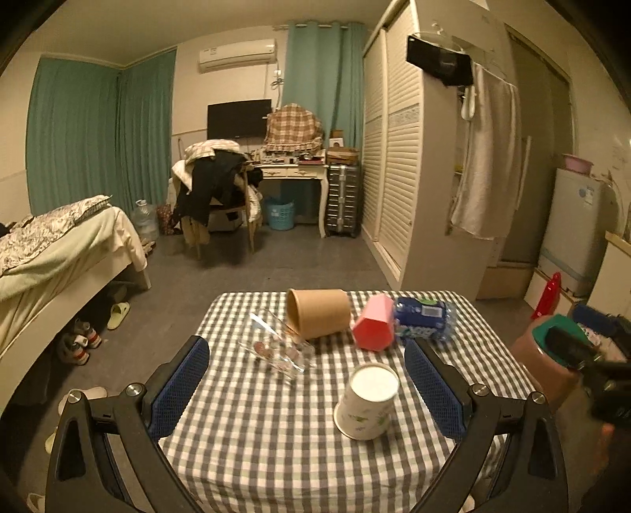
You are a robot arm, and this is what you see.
If I'm looking through this camera, how far away is the brown paper cup at 319,317 (millimeters)? Answer: about 356 mm
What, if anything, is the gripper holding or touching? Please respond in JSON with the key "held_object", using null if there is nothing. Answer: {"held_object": null}
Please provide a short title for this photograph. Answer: Checkered Table in a Bedroom
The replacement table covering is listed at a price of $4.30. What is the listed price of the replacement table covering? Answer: The listed price of the replacement table covering is $4.30.
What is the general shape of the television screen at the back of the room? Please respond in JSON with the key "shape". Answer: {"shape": "rectangular"}
Next, the distance between the brown paper cup at 319,317 and the pink faceted cup at 374,328. (Unit: millimeters) Answer: about 85 mm
